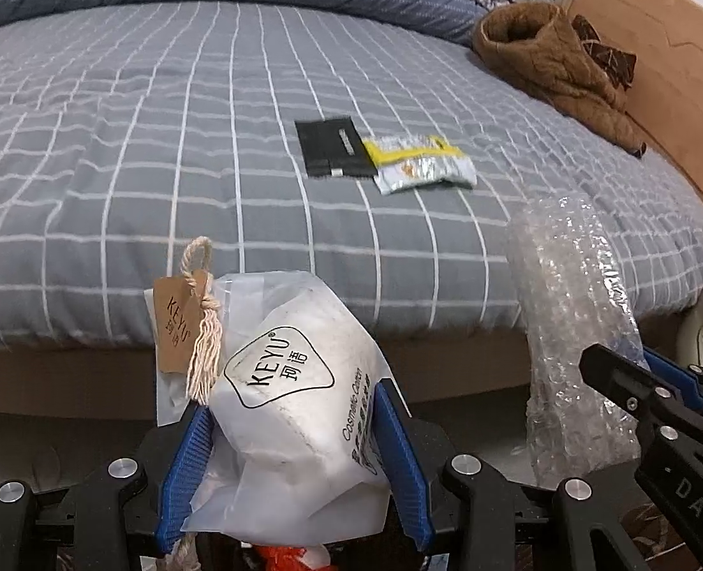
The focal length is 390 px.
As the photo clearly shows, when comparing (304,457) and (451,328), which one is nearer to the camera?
(304,457)

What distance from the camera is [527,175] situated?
1.481ft

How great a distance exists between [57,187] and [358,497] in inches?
11.89

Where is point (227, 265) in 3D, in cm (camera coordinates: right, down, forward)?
(-8.2, -1.4, 25.0)

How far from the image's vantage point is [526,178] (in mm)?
443

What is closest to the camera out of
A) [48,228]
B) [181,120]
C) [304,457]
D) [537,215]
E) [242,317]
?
[304,457]

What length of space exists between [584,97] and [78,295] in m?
1.03

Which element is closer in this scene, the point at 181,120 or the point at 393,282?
the point at 393,282

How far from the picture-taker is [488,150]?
1.500 ft

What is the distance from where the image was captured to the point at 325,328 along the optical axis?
0.11 meters

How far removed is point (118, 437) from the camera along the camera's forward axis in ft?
1.90

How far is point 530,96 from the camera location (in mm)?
773

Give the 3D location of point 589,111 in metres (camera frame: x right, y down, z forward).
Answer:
(0.573, -0.402, 0.732)

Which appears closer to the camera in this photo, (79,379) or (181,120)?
(79,379)

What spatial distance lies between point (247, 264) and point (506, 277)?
0.22 meters

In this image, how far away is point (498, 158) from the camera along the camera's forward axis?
448 millimetres

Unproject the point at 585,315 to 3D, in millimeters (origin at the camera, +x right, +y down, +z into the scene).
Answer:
(114, 13, 165)

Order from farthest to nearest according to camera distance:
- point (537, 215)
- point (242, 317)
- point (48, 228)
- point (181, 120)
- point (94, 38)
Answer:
point (94, 38)
point (181, 120)
point (48, 228)
point (537, 215)
point (242, 317)

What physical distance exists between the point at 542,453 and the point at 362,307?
0.523 feet

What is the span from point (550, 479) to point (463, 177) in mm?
263

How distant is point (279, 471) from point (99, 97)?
17.49 inches

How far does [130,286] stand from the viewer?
229mm

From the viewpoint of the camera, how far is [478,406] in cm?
81.1
